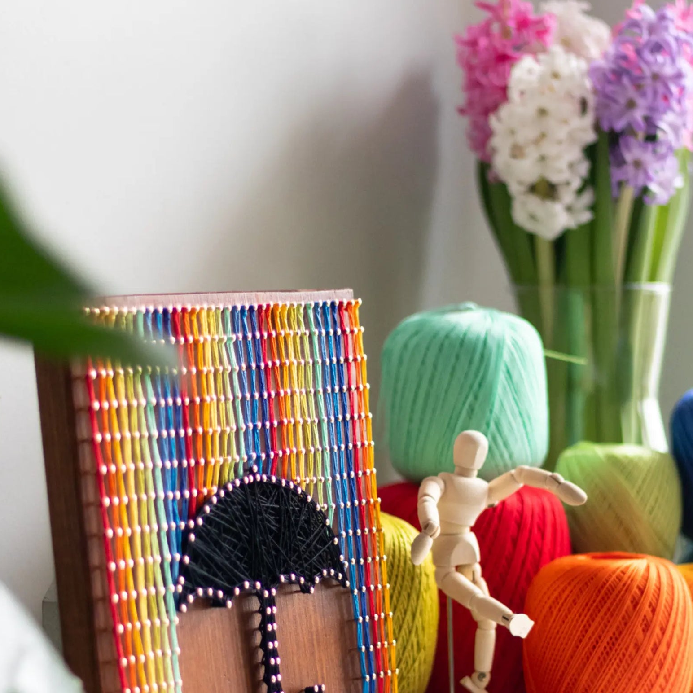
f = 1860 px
### How long would a straight line from the red yarn ball near [506, 580] to the glass vase near [601, 361] be?
0.163 m

### Estimate the distance between the camera and the glass vase.
The glass vase sits about 0.999 m away.

### How wide does the hand have to open to take the glass vase?
Close to 0.085 m.

### Measure how far the yellow yarn ball near [411, 611] and the mint green yarn ball near [464, 389] are from each other.
0.108 m

### Range to the wooden mannequin figure?
Looks like 0.839 m.

